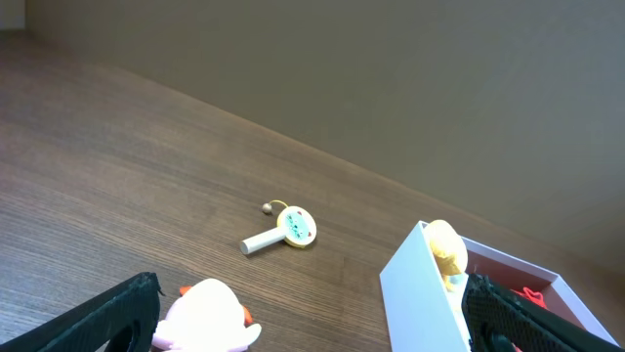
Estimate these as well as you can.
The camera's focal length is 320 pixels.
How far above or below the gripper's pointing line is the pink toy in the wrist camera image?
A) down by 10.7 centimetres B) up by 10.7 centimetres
A
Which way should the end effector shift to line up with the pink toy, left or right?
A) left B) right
A
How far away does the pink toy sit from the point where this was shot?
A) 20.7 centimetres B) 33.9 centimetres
A
